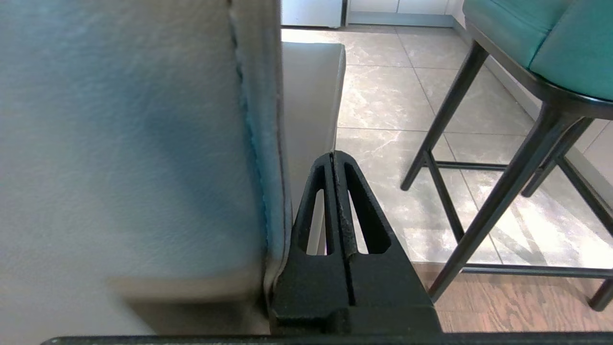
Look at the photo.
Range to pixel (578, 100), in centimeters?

40.6

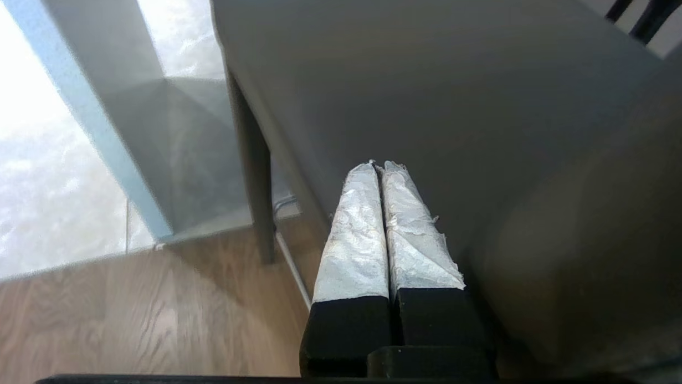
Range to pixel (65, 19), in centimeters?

44.9

